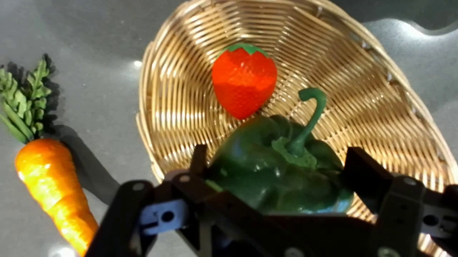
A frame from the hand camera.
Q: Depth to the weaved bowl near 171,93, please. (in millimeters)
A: Approximately 187 millimeters.
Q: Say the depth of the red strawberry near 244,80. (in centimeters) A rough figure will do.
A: The depth is 17 centimeters.
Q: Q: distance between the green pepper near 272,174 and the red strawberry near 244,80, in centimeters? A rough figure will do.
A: It's about 7 centimeters.
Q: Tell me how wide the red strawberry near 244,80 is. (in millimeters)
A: My estimate is 44 millimeters.
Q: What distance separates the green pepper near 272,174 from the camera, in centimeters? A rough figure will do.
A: Its depth is about 14 centimeters.
